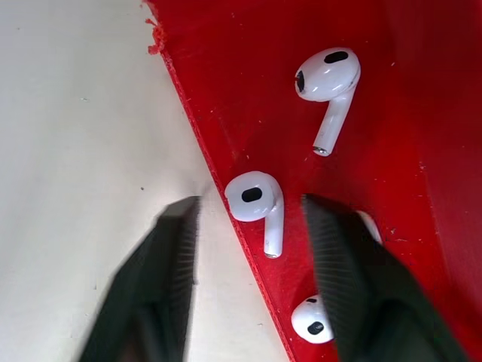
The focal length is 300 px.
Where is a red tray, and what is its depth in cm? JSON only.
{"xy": [404, 164], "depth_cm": 10.2}
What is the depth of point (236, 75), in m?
0.096
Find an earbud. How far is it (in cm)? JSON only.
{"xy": [328, 77], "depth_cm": 8.6}
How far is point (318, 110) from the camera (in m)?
0.098
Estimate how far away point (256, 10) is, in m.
0.090
